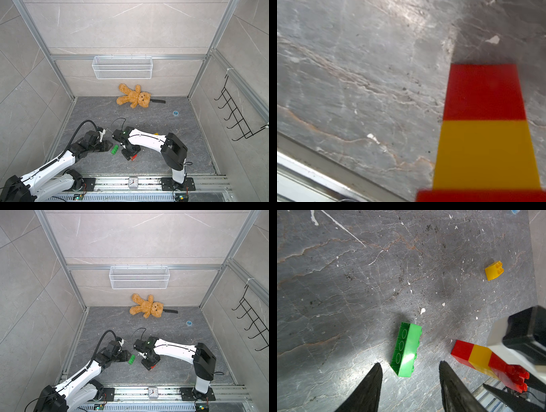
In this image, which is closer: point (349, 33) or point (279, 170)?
point (349, 33)
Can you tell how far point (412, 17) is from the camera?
approximately 4.7 in
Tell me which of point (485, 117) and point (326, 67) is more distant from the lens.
point (326, 67)
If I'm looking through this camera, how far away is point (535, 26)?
approximately 4.3 in
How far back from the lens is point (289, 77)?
approximately 6.1 in
